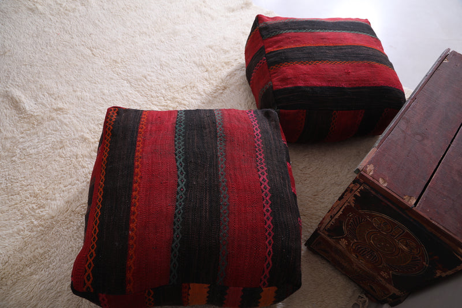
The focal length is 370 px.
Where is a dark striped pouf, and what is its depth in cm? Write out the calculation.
Location: (189, 211)
Endpoints: (85, 234), (295, 190)
Span in the image = √((295 - 85)² + (234 - 190)²) = 215 px
True span ≈ 55.0 cm
Distance = focal length · true span / span in the image = 370 · 55.0 / 215 = 94.7 cm
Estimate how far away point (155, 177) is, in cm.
97.5
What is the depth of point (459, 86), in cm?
108.3
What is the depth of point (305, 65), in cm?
134.2
